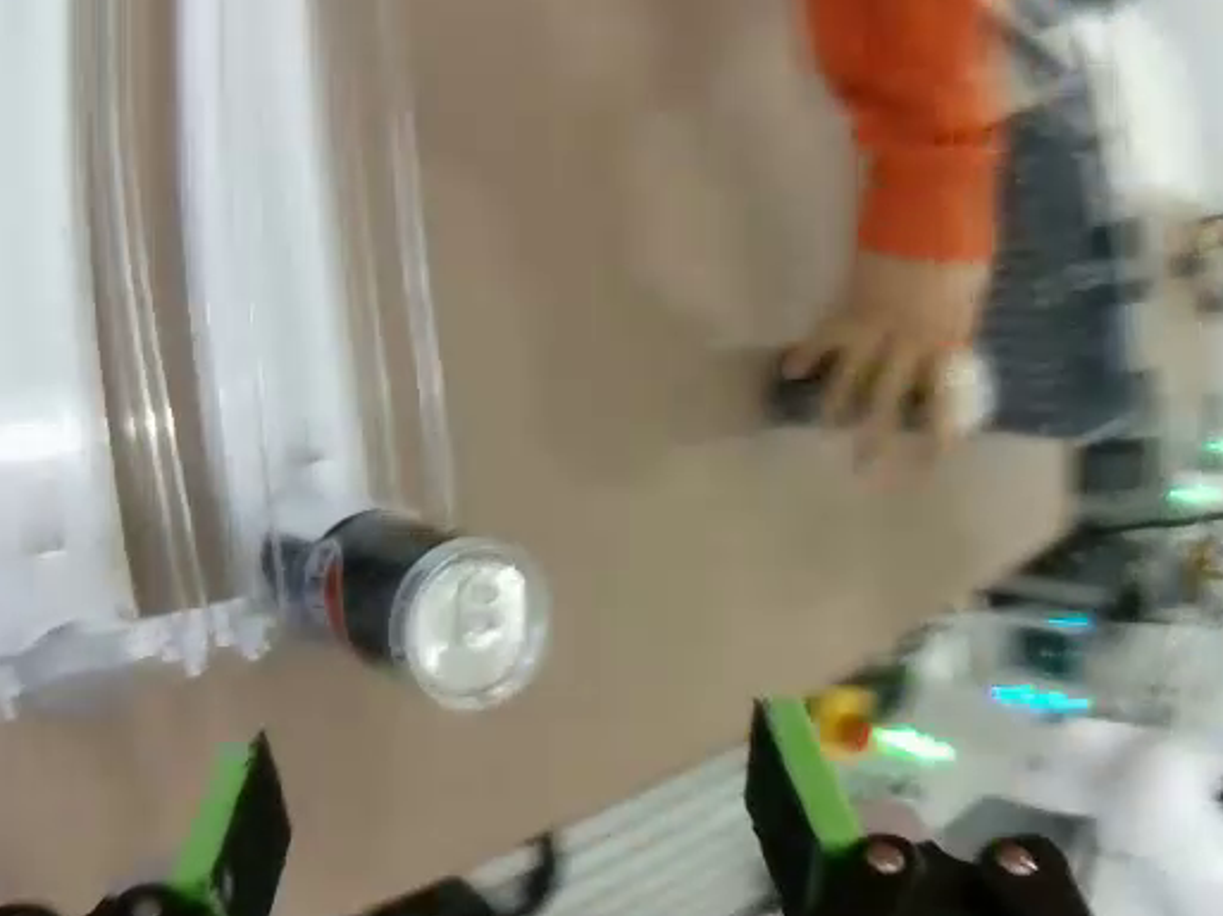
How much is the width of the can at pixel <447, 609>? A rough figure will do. Close to 49 millimetres.
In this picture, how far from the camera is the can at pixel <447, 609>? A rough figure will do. Around 270 millimetres.
